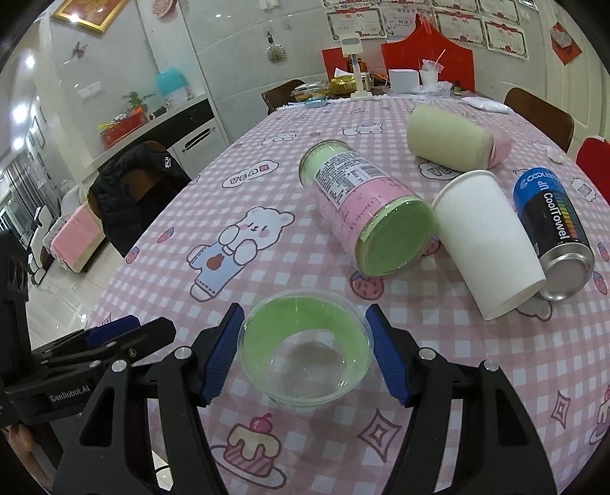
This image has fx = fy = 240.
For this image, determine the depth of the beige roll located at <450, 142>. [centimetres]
21.6 cm
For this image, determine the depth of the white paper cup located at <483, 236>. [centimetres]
11.3 cm
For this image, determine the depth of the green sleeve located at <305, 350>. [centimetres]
14.8 cm
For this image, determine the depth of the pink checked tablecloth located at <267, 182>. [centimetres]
32.3 cm
